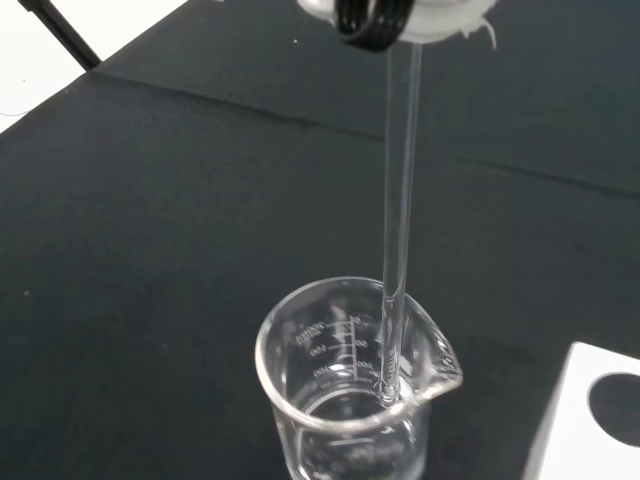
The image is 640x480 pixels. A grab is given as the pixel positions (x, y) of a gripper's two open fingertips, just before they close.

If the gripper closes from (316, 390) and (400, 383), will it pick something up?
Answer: No

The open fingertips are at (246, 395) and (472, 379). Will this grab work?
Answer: Yes

